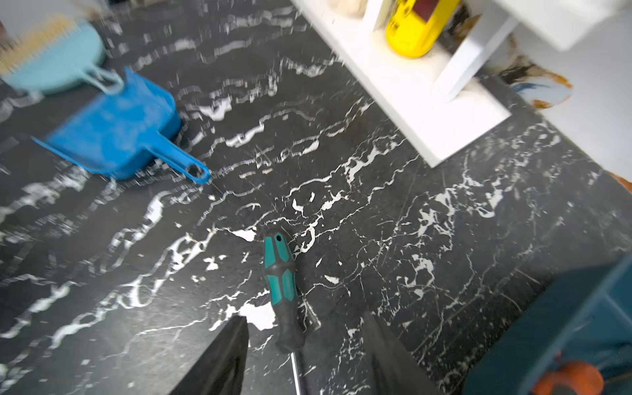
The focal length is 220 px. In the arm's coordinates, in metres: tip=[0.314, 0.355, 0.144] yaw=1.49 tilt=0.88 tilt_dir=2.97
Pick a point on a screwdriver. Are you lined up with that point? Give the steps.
Screwdriver: at (280, 270)
Where the gripper would land, going straight down: (293, 314)
Offset right in the picture ≈ -0.013 m
Offset up in the picture ≈ 0.034 m
Picture right, in the arm's axes = (cos(yaw), sin(yaw)) = (cos(1.49), sin(1.49)) = (0.081, 0.997)
Picture up, in the arm's axes = (-sin(yaw), cos(yaw)) = (-0.997, 0.081)
Move = offset right × picture right + offset up × picture up = -0.013 × (0.081, 0.997) + 0.034 × (-0.997, 0.081) = (-0.035, -0.010) m
New position = tip + move = (0.314, 0.355) + (-0.035, -0.010) = (0.279, 0.345) m
Distance to move = √((-0.035)² + (-0.010)²) = 0.036 m
Lined up (within 0.02 m)? 0.036 ≥ 0.02, so no
